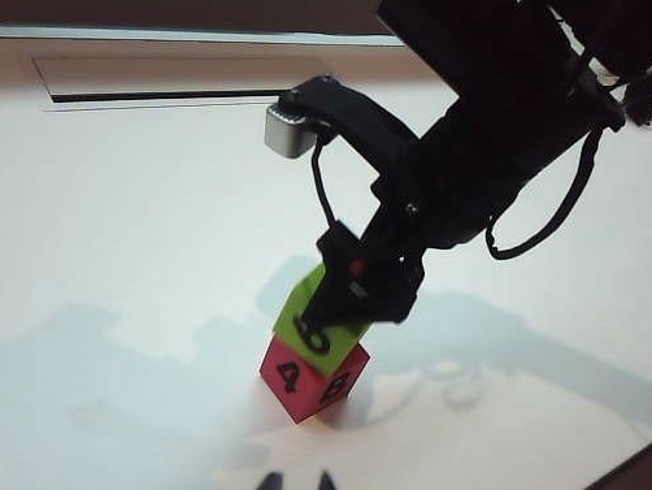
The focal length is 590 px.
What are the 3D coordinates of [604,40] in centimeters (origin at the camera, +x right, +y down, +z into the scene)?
(11.8, -8.6, 24.7)

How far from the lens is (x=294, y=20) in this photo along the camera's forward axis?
33.73 inches

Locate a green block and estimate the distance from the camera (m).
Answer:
(314, 324), 0.369 m

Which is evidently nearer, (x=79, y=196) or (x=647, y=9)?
(x=647, y=9)

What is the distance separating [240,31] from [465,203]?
622mm

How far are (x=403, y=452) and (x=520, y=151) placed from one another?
24.2 centimetres

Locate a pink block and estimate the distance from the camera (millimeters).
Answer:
(307, 381), 394 millimeters

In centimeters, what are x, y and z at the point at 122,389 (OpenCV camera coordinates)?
(-13.7, 9.7, 40.5)

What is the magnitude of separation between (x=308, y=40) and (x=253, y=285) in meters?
0.546

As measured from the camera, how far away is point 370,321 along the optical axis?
1.129 ft

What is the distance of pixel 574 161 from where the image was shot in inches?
33.67

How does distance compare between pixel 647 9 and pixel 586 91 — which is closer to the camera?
pixel 647 9

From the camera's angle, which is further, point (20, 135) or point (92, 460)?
point (20, 135)

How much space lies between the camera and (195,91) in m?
0.719

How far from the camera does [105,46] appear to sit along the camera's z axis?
29.26 inches

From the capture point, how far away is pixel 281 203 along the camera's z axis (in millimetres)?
601

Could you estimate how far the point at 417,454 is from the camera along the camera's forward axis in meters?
0.421

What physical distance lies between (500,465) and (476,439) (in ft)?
0.082

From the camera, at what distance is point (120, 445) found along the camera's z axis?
1.231 feet
